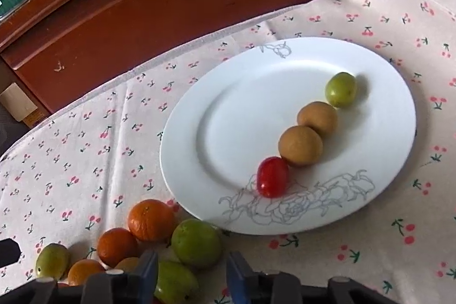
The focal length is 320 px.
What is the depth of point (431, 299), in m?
0.12
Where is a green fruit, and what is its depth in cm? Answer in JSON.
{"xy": [340, 89], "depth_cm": 20.7}
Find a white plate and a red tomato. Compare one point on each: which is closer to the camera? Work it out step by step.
White plate: at (185, 150), depth ≈ 26.0 cm
Red tomato: at (273, 176), depth ≈ 19.3 cm
Compare the depths: 19.3 < 26.0
Closer: red tomato
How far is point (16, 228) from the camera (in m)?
0.33
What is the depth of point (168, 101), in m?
0.33
